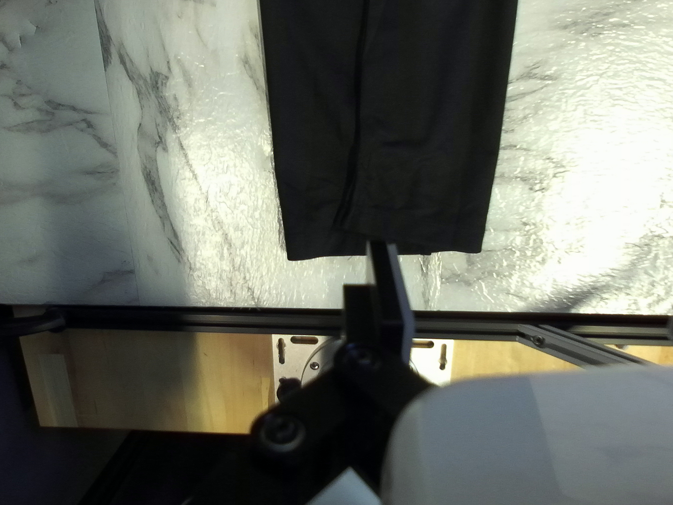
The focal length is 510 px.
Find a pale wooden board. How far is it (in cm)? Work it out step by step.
Location: (168, 381)
Opposite edges: (29, 377), (271, 384)
Span in the image = √((271 − 29)² + (384 − 377)²) = 242 px
True span ≈ 28.1 cm
Depth = focal length × true span ÷ span in the image = 510 × 28.1 ÷ 242 = 59.2 cm
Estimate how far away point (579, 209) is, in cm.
46.5
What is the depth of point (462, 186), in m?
0.461
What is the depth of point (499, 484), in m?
0.068
